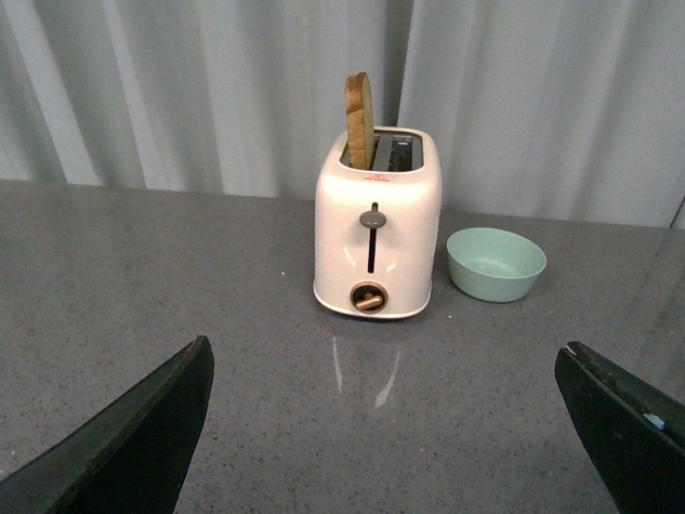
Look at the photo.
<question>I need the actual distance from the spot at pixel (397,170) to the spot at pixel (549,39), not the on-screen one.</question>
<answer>Approximately 12.4 in.</answer>
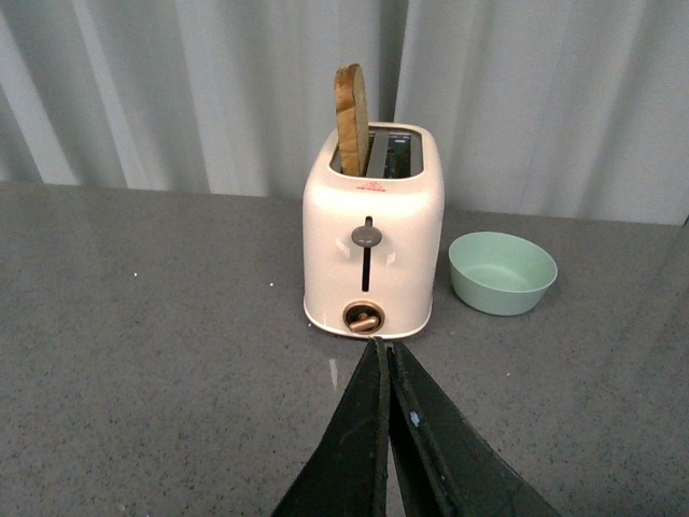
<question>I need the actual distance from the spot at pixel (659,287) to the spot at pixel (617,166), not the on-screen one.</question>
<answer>Approximately 7.9 in.</answer>
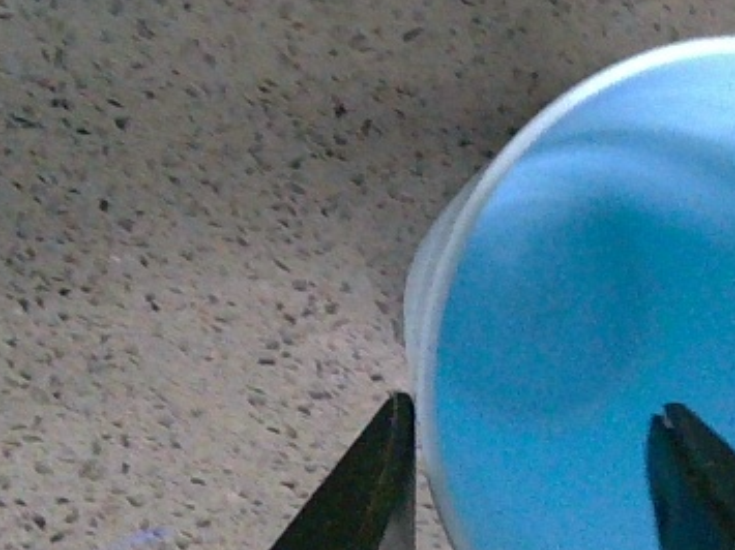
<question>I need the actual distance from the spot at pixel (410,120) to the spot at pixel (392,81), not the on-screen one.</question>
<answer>Approximately 0.3 in.</answer>
